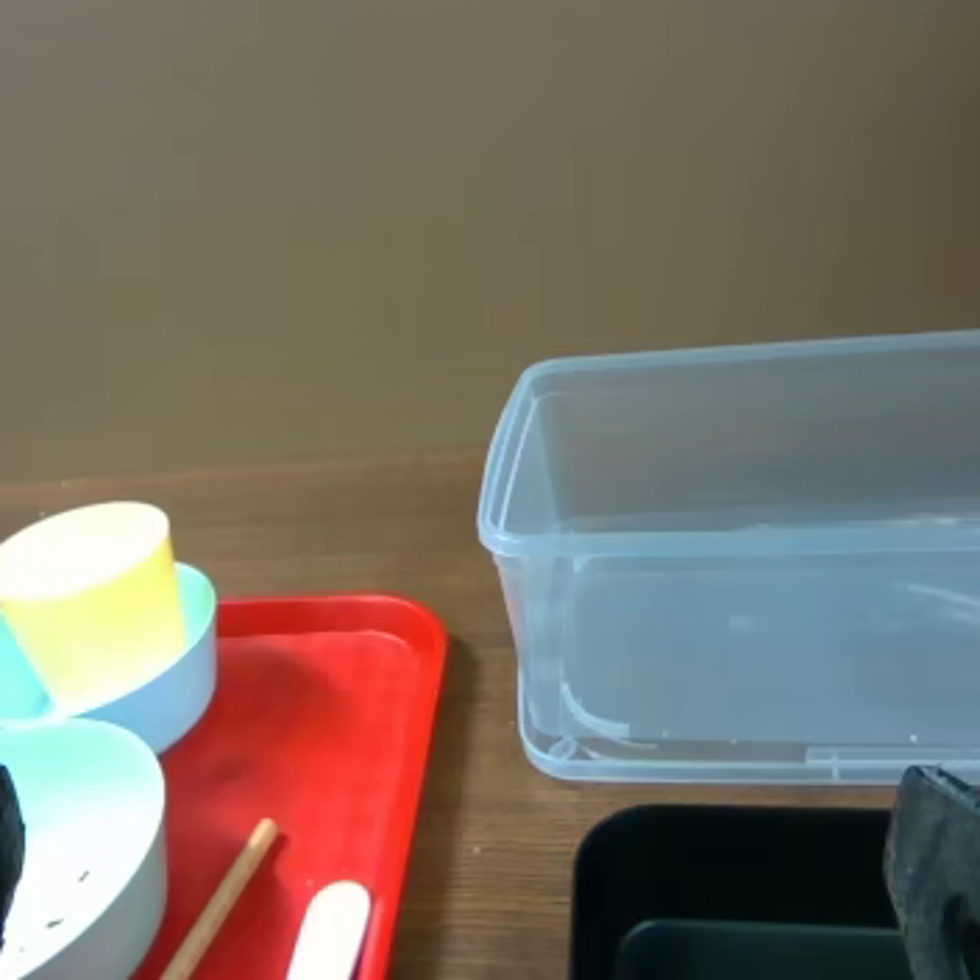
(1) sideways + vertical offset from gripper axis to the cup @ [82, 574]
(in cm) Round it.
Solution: The sideways and vertical offset from the gripper's axis to the cup @ [82, 574] is 15 centimetres to the left and 11 centimetres down.
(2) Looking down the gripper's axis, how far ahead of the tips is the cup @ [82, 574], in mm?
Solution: Estimated 232 millimetres.
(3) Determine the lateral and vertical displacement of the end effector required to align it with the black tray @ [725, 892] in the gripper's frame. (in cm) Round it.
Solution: The in-plane displacement from the gripper axis to the black tray @ [725, 892] amounts to 8 centimetres to the right and 16 centimetres down.
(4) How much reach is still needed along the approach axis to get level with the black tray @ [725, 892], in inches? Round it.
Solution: It's 5 inches.
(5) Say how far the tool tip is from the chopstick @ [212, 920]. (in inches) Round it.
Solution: The fingertips are 10 inches from the chopstick @ [212, 920].
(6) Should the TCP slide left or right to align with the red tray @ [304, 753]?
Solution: Left, no doubt.
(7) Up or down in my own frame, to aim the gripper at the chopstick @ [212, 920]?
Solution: To aim directly at the chopstick @ [212, 920], the end effector must shift, in its own frame, down.
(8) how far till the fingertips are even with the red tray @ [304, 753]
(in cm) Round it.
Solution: The red tray @ [304, 753] is 22 centimetres ahead.
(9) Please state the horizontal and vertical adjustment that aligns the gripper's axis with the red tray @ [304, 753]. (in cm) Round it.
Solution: The alignment correction needed for the red tray @ [304, 753] in gripper coordinates is 6 centimetres to the left and 19 centimetres down.
